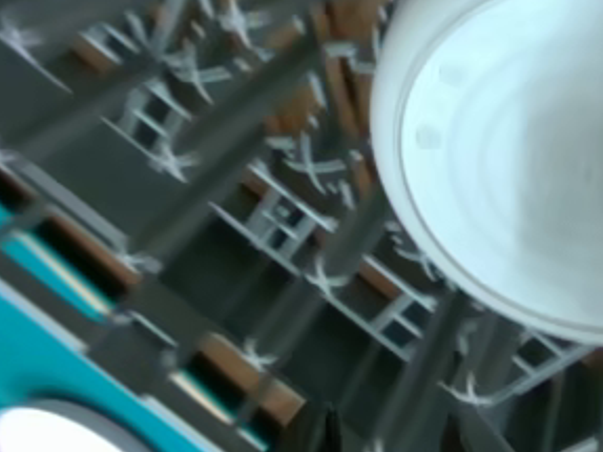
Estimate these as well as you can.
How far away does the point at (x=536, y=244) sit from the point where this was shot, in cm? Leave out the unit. 13.8
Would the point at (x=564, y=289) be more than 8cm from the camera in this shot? Yes.
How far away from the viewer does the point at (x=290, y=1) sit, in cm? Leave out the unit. 18.2
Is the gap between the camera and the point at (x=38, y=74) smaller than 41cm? Yes.
